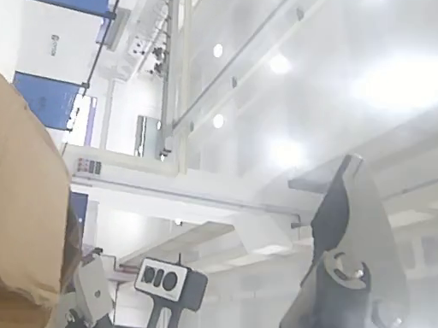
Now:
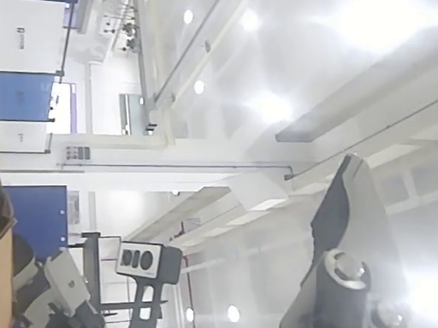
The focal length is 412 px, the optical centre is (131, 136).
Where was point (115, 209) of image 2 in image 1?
[116, 229]
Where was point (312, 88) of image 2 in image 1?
[332, 140]
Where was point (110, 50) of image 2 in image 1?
[136, 71]
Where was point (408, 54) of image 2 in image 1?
[435, 121]
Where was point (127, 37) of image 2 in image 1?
[155, 60]
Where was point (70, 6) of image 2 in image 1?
[106, 22]
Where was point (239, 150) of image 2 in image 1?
[250, 190]
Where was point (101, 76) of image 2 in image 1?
[123, 95]
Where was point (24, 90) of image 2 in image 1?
[47, 96]
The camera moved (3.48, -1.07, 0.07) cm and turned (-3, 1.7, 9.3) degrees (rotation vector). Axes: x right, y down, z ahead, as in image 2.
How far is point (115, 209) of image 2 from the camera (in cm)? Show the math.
In image 1: (116, 229)
Lens distortion: small
Corrected for the turn = (116, 229) rotated by (3, -1.7, -9.3) degrees = (117, 209)
Disparity in x = 117 - 115 = 2 px, too small to triangulate
Depth by eye ≈ 780.1 cm
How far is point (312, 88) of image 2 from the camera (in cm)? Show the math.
In image 1: (332, 140)
Lens distortion: small
Corrected for the turn = (332, 140) rotated by (3, -1.7, -9.3) degrees = (314, 87)
Disparity in x = 314 - 312 = 2 px, too small to triangulate
Depth by eye ≈ 508.8 cm
